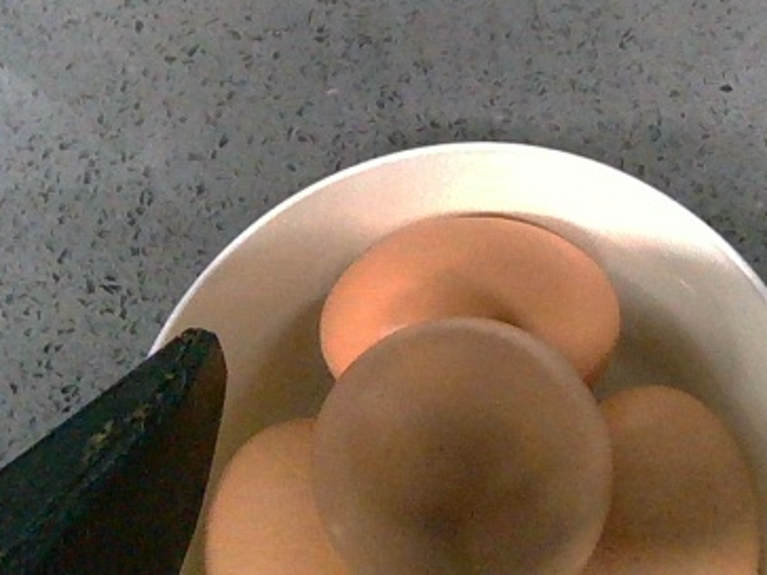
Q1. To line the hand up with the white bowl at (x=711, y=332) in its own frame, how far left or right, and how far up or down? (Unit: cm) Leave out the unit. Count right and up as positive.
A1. 3.3, -3.1

